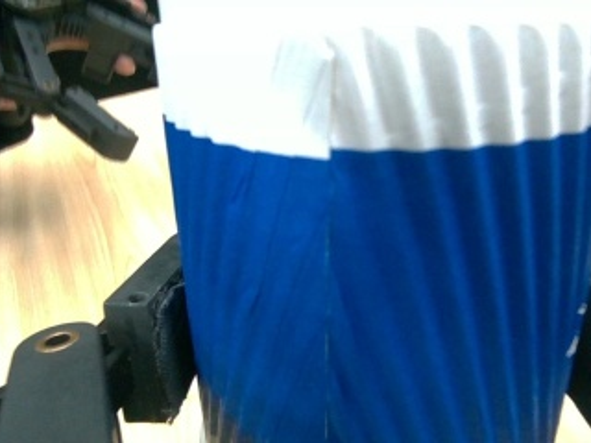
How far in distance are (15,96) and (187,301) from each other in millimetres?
198

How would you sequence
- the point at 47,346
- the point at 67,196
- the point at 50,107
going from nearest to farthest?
1. the point at 47,346
2. the point at 50,107
3. the point at 67,196

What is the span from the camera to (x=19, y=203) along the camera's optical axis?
1.227ft

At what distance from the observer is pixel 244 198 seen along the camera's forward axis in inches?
1.94

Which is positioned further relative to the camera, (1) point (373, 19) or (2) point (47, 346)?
(2) point (47, 346)

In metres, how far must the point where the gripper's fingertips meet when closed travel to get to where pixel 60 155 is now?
0.413

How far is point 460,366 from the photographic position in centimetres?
5.1

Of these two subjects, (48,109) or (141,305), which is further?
(48,109)

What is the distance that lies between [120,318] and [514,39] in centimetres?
6.6

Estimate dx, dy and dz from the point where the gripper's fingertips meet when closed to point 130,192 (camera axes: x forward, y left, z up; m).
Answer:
(0.269, 0.168, 0.033)

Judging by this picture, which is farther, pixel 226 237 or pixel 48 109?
pixel 48 109

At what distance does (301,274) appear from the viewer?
0.048 meters

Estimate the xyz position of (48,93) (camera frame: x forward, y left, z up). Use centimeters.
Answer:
(21.4, 12.4, 6.5)

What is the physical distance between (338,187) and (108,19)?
0.279m

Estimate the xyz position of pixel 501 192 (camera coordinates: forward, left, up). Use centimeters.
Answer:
(4.4, -2.4, 0.3)

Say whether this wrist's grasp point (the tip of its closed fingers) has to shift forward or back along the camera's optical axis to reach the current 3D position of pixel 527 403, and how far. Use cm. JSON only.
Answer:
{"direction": "back", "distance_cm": 5.4}

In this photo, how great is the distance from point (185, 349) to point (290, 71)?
5.7 centimetres

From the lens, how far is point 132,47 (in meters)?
0.275

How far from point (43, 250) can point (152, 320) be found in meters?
0.316

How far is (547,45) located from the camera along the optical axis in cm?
3.9

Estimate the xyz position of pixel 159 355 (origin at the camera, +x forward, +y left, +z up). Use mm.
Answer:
(69, 23, -22)

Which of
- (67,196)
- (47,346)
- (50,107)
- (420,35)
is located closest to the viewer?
(420,35)

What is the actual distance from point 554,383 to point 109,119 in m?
0.228

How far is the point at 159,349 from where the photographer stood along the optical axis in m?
0.069

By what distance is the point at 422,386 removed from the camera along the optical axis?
0.168ft

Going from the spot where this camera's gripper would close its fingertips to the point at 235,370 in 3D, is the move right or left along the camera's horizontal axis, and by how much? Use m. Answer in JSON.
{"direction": "left", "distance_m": 0.028}

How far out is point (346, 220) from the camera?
4.4 cm
